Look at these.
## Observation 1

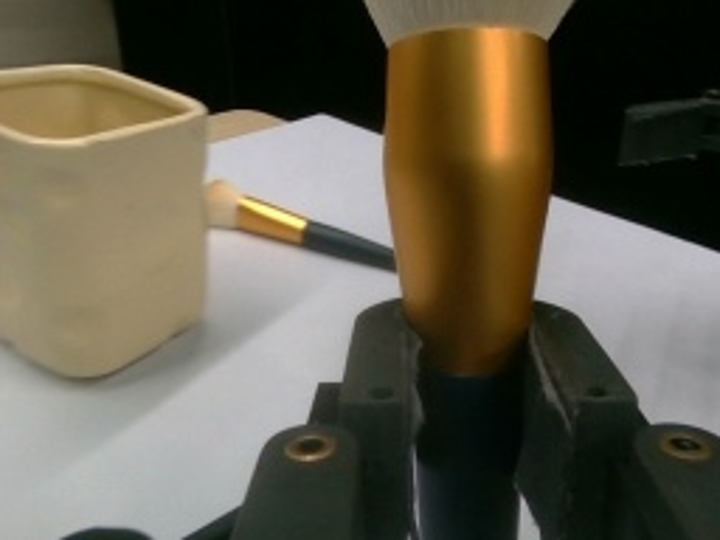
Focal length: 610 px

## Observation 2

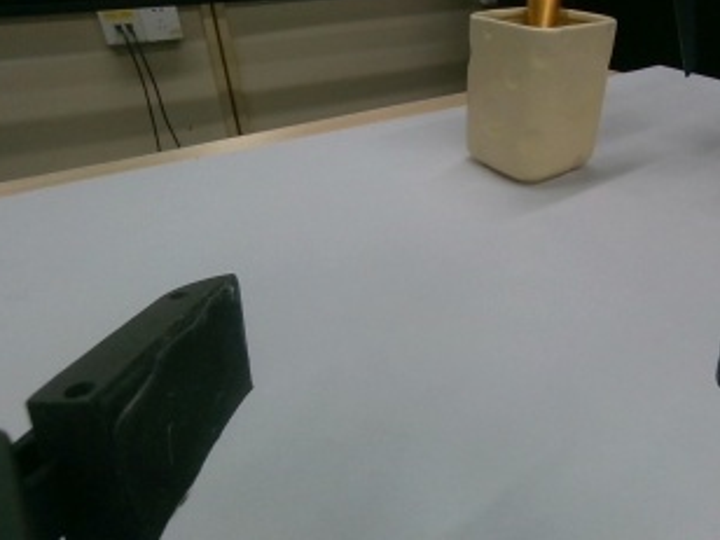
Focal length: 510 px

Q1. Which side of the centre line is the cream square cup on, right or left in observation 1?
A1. left

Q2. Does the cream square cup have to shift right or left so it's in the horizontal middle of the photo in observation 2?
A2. left

